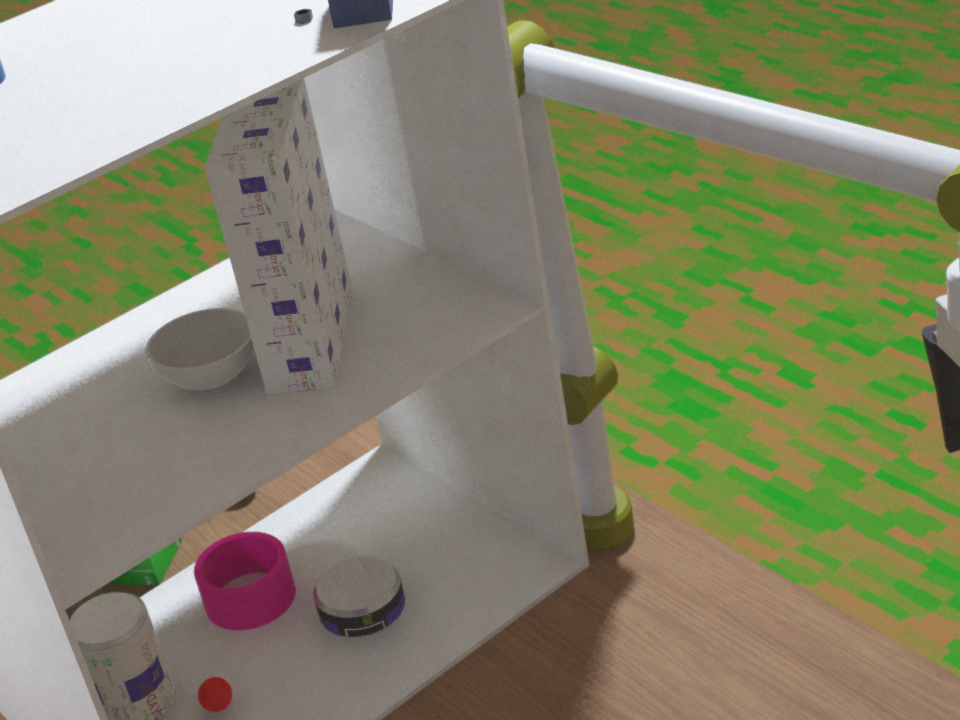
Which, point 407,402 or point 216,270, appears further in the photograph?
point 407,402

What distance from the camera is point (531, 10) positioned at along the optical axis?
5.03m

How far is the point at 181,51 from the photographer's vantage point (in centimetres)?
126.2

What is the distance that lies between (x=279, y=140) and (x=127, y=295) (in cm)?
274.5

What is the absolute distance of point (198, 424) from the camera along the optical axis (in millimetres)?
1381

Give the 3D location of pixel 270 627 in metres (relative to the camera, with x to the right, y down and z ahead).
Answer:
(-0.203, 0.259, 1.612)

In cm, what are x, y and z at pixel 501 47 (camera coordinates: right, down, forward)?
(1.7, -24.8, 132.2)

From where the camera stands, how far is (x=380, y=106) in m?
1.50

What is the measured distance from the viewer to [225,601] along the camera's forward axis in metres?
1.60

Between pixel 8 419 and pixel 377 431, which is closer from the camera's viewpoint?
pixel 8 419

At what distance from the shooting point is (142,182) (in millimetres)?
4456

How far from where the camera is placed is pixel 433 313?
4.820ft

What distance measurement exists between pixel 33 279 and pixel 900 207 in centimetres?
208.3

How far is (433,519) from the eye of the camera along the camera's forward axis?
5.615ft

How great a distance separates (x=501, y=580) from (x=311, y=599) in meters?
0.19

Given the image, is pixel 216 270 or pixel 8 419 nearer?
pixel 8 419

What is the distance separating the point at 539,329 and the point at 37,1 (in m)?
4.74
